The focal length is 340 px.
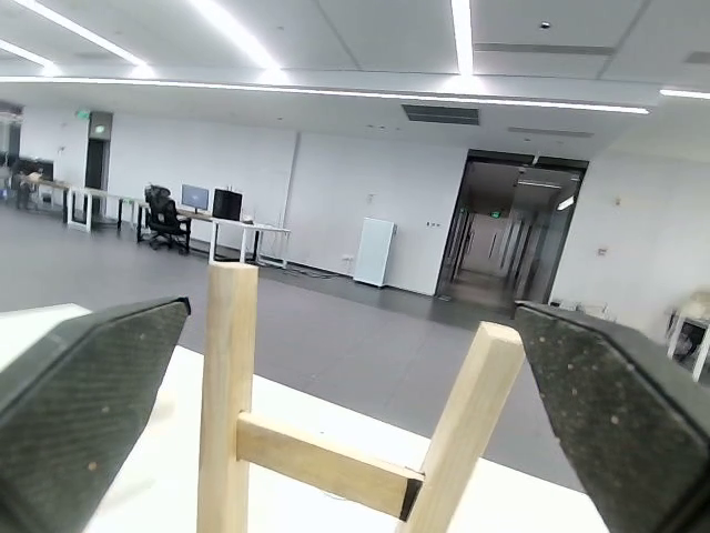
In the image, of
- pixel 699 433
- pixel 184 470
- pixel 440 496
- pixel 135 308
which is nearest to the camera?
pixel 699 433

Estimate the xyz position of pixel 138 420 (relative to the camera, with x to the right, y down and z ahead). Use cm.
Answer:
(-4.8, 3.0, 7.5)

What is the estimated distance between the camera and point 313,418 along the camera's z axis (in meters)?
0.461

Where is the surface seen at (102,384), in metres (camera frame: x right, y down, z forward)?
(-0.047, 0.019, 0.063)

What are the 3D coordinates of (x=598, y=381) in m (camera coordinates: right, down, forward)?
(0.045, 0.018, 0.062)

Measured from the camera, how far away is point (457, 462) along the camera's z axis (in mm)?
153

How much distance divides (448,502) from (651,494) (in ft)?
0.422

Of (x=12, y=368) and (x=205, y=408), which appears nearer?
(x=12, y=368)

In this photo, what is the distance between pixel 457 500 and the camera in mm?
158

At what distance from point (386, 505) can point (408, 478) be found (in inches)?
0.77

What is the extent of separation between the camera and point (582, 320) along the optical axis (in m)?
0.071

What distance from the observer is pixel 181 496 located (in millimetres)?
300

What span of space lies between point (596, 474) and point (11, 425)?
9.5 cm

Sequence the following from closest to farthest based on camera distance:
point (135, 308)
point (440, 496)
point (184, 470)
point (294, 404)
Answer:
point (135, 308)
point (440, 496)
point (184, 470)
point (294, 404)

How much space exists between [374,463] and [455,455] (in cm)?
4.3

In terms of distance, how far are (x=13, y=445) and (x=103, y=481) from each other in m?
0.023

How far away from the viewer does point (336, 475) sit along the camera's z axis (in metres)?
0.175

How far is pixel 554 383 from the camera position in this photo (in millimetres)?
75

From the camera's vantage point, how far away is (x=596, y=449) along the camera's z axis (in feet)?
0.203

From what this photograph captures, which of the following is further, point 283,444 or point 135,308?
point 283,444

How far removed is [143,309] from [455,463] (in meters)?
0.143

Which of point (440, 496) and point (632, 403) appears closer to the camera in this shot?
point (632, 403)

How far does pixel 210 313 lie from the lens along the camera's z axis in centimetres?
17.6
